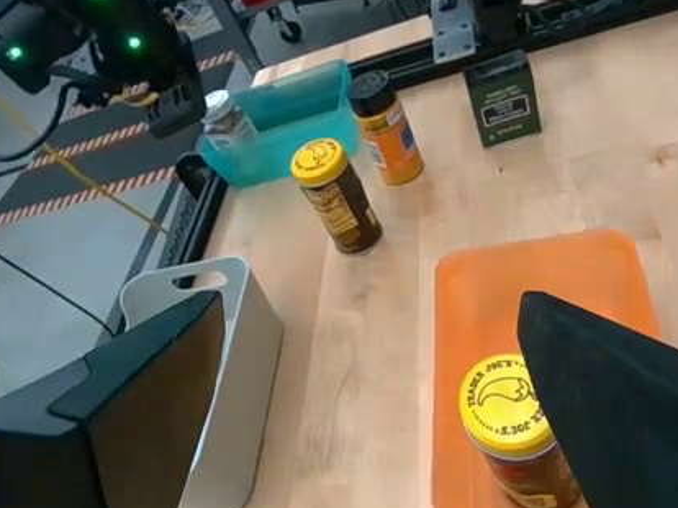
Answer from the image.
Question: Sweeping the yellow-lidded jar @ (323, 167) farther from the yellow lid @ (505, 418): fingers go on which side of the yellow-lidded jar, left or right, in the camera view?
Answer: right

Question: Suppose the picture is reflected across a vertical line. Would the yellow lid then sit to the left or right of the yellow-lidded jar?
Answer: left

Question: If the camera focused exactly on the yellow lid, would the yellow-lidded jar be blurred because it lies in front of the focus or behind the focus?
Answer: behind the focus

